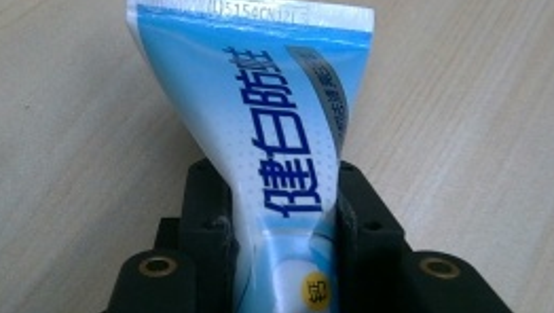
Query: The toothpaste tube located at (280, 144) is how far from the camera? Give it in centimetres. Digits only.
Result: 8.4
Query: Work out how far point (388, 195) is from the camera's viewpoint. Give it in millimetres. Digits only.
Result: 131
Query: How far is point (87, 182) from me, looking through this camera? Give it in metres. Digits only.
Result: 0.110
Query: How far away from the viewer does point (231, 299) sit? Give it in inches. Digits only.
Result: 3.1
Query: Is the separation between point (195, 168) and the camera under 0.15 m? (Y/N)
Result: Y
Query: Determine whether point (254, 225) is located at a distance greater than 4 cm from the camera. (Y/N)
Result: Y
